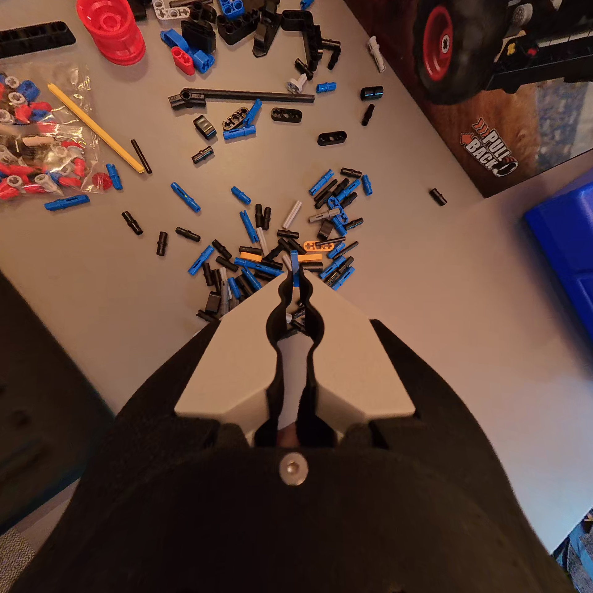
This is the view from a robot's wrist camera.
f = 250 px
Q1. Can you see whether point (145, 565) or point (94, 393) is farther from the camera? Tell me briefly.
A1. It's point (94, 393).

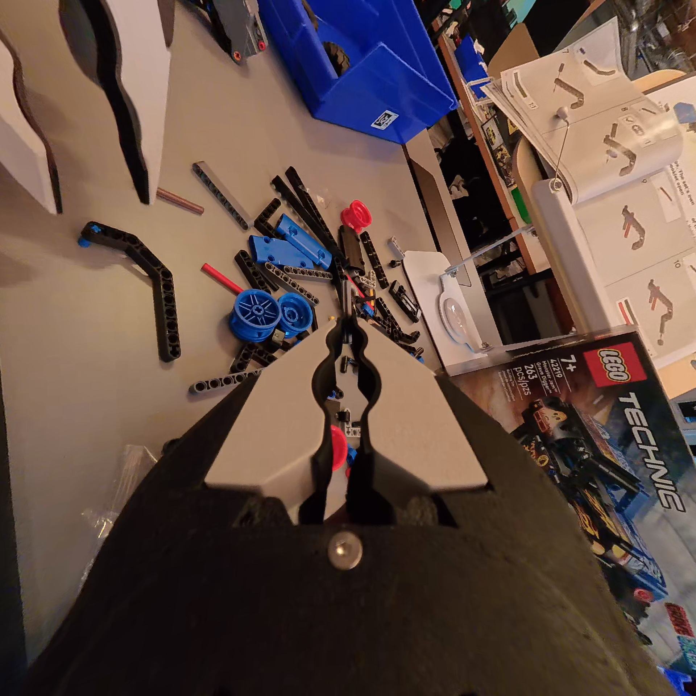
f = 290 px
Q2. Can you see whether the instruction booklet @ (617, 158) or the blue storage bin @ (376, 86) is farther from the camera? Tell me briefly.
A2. It's the blue storage bin.

